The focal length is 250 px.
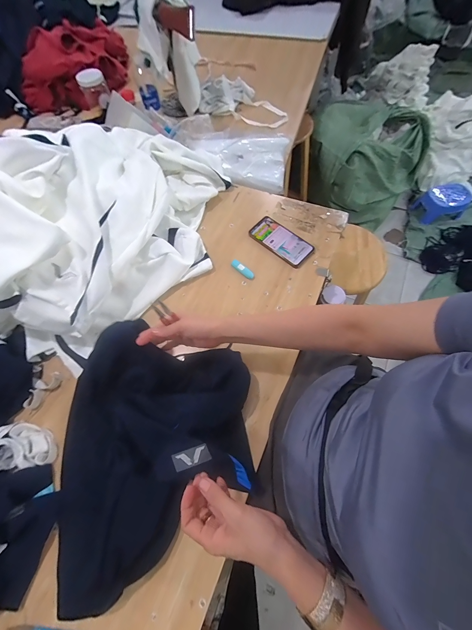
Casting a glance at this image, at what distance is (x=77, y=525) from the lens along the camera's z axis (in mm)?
418

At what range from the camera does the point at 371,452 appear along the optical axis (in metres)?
0.227

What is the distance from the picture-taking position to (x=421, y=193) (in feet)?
5.276

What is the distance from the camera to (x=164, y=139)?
2.155 ft

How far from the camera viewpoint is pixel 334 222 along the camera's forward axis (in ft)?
2.166

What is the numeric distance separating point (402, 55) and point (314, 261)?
1.489 meters

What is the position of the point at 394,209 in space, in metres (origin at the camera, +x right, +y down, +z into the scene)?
(1.002, -0.661, 1.587)

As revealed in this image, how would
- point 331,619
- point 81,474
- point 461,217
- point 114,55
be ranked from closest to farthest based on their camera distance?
point 331,619, point 81,474, point 114,55, point 461,217

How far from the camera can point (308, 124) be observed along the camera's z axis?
1.049 meters

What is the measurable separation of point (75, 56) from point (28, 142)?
0.804 meters

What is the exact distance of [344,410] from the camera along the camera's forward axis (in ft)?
1.125

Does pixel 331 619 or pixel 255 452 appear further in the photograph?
pixel 255 452

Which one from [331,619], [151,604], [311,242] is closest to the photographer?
[331,619]

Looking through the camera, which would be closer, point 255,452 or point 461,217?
point 255,452

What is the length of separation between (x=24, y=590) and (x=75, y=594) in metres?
0.100

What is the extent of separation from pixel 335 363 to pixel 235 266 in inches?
12.51

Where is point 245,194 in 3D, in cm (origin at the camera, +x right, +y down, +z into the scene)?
(2.8, -34.5, 72.5)

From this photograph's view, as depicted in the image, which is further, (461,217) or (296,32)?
(461,217)

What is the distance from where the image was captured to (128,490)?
42.2cm

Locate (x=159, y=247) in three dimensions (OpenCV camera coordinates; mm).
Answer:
(-178, -157, 585)

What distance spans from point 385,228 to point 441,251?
1.052 ft

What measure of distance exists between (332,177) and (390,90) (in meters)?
0.647

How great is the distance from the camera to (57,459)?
1.555ft
